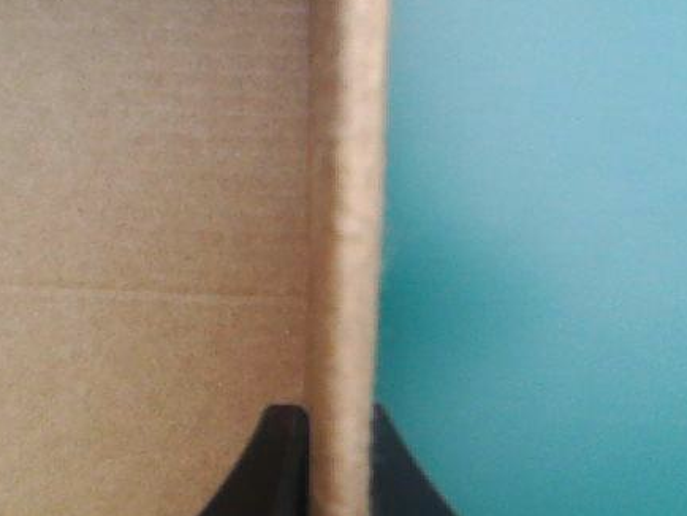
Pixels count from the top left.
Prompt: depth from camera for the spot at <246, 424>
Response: 171 millimeters

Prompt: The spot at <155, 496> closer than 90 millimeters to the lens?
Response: no

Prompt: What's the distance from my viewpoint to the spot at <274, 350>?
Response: 166 millimeters

